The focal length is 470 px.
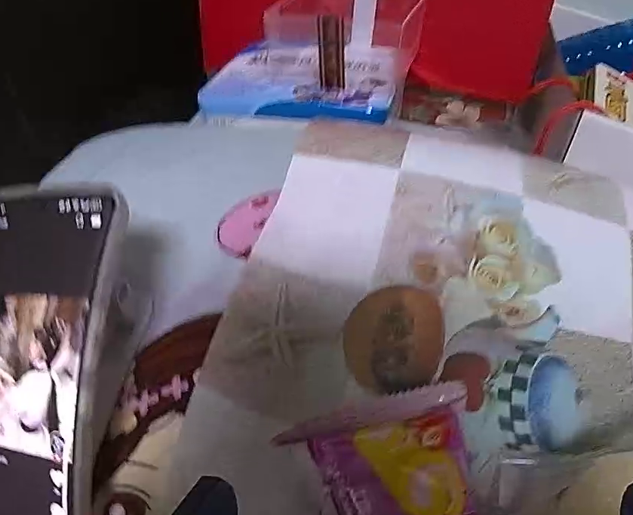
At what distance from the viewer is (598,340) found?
0.175 m

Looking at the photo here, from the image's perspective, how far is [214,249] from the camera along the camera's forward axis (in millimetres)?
226

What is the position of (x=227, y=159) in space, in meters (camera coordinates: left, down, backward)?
(0.056, -0.061, -0.279)

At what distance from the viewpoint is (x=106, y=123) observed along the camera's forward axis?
1.147 ft

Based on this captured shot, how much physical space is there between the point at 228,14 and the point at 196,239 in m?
0.269

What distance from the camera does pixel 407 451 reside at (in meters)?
0.119

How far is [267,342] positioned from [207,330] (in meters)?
0.032

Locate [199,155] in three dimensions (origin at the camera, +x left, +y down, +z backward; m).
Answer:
(0.076, -0.066, -0.285)

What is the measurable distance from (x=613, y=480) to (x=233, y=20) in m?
0.441

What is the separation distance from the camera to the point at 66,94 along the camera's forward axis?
0.991 ft

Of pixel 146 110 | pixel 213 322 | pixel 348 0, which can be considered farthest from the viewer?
pixel 146 110

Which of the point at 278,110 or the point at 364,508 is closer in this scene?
the point at 364,508

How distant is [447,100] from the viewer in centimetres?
39.6

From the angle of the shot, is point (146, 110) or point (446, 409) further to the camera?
point (146, 110)

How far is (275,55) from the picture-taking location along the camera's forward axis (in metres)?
0.316

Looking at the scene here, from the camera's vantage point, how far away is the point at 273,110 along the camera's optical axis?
31.5 centimetres

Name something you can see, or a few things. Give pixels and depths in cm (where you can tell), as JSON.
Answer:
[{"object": "clear plastic box", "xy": [354, 44]}, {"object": "phone", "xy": [24, 390]}, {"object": "table stand red boxes", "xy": [490, 30], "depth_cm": 33.1}]

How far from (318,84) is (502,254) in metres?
0.192
